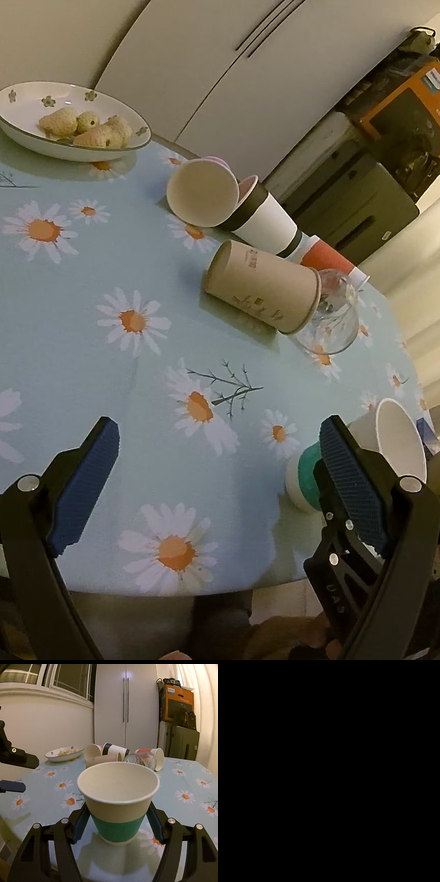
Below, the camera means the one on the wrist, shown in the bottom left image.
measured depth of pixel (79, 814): 8.7 cm
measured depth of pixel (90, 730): 149.4 cm
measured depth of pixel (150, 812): 9.0 cm
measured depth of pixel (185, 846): 8.5 cm
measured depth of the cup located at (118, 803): 6.4 cm
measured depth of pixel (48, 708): 62.2 cm
